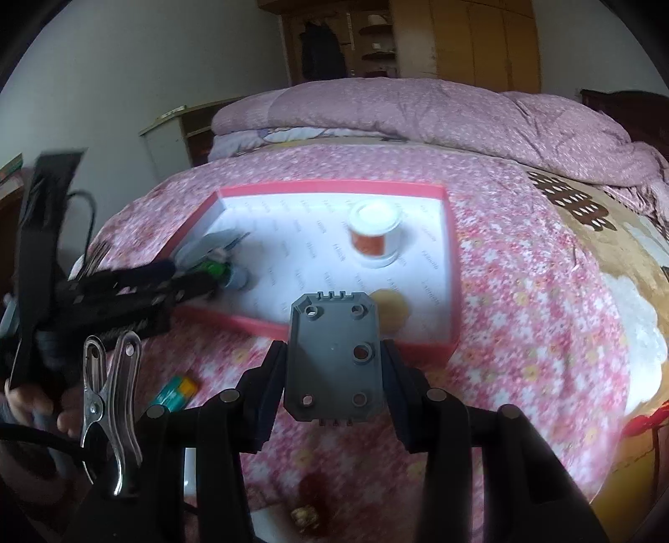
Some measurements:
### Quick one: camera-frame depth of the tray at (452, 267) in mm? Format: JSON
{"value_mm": 180}

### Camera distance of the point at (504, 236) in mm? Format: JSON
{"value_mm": 211}

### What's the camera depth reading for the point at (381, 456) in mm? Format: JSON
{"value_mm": 122}

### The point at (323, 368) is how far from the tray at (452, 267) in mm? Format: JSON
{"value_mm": 125}

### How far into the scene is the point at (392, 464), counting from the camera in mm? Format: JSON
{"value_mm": 118}

